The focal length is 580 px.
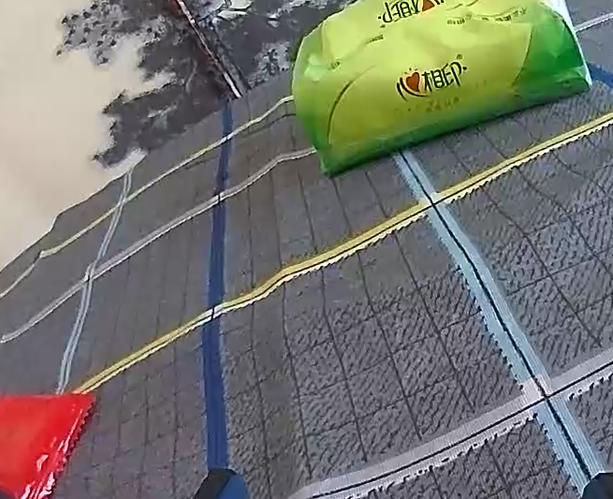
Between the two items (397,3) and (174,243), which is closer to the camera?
(397,3)

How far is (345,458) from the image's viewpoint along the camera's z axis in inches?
6.08

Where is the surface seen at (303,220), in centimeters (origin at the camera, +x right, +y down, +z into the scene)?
(-0.1, -1.4, 26.9)

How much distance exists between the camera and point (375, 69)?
0.822 ft

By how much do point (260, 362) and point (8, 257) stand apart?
2.076ft

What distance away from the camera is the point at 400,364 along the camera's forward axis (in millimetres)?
171

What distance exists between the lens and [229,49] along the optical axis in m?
0.60

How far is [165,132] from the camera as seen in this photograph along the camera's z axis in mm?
645

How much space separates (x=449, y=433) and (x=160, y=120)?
1.872 ft

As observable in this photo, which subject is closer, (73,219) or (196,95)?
(73,219)

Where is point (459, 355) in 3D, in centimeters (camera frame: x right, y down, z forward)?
(4.4, 3.1, 16.2)

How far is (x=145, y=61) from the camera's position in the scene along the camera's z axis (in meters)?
0.60

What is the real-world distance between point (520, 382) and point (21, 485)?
0.21m

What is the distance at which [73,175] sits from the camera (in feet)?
2.16

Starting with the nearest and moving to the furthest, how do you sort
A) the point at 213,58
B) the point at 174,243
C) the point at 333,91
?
the point at 333,91, the point at 174,243, the point at 213,58

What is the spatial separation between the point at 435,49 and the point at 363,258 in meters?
0.10

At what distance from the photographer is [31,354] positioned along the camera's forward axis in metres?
0.34

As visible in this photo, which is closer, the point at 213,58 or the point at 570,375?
the point at 570,375

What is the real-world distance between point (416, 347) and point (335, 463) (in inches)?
1.73

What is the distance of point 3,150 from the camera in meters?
0.63

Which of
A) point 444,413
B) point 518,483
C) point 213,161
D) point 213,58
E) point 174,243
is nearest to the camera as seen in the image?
point 518,483

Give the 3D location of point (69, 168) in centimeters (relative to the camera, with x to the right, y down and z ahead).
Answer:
(-28.9, -10.2, 65.4)

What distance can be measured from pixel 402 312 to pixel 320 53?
0.15 meters
